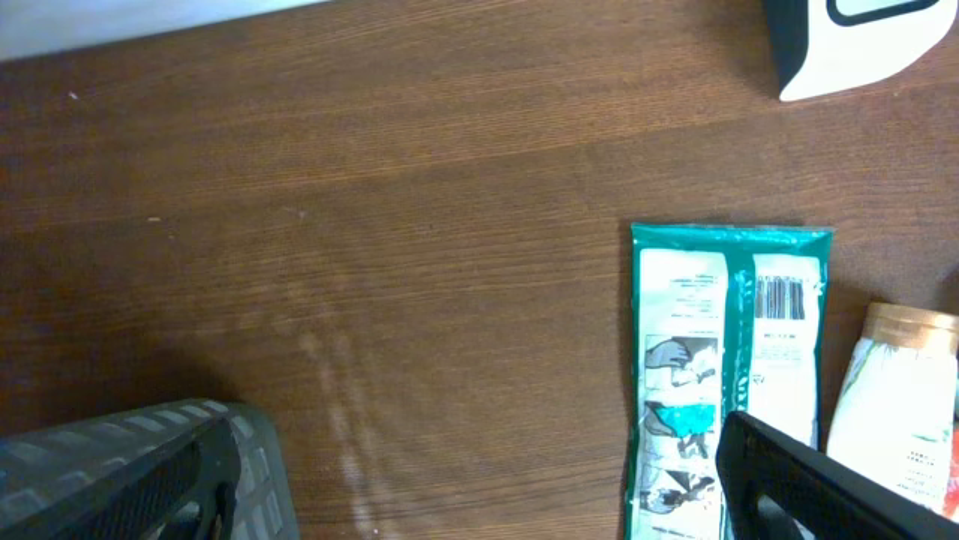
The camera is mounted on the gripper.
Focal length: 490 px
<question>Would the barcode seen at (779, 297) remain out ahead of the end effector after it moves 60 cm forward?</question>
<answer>No</answer>
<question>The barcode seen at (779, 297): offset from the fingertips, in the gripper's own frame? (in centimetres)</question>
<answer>21.3 cm to the right, 9.6 cm down, 23.0 cm forward</answer>
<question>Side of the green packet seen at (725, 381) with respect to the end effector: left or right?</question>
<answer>Right</answer>
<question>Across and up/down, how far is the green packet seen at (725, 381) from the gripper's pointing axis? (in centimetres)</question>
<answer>17.5 cm to the right, 15.0 cm down</answer>
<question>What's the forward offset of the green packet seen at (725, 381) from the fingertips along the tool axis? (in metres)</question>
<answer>0.205 m</answer>
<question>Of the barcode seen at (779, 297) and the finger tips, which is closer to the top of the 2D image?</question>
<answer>The barcode seen at (779, 297)</answer>
